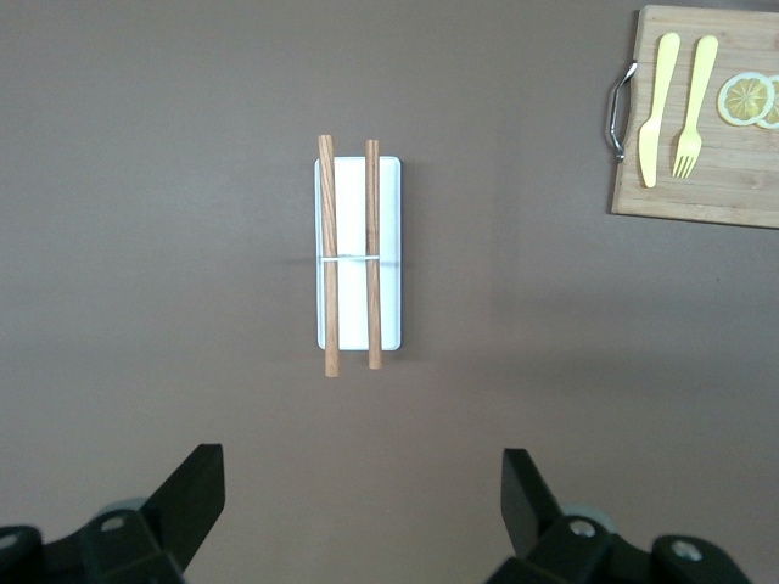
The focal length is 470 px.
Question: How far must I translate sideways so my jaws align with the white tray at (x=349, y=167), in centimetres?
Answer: 4.1 centimetres left

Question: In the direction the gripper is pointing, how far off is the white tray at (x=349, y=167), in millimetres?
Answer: approx. 408 millimetres

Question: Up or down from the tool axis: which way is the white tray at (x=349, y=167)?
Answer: up

